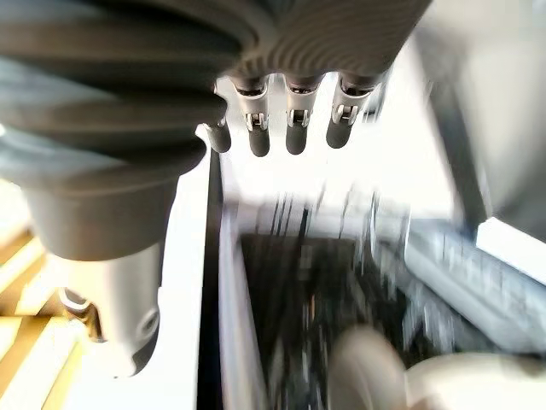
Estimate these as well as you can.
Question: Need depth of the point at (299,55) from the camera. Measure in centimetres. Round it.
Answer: 7 centimetres

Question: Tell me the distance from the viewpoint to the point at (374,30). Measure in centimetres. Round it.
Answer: 6 centimetres

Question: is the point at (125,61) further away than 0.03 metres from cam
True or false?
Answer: True

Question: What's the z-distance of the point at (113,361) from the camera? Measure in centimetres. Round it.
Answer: 8 centimetres

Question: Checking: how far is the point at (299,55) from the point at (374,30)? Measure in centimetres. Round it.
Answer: 2 centimetres

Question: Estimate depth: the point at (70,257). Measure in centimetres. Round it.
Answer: 6 centimetres

